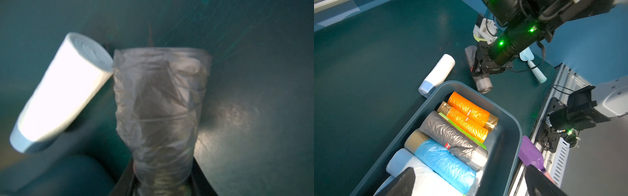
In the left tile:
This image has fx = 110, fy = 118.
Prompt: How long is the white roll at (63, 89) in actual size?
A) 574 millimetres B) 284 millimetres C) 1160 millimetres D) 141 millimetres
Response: D)

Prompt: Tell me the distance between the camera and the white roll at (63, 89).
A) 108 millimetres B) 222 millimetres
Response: A)

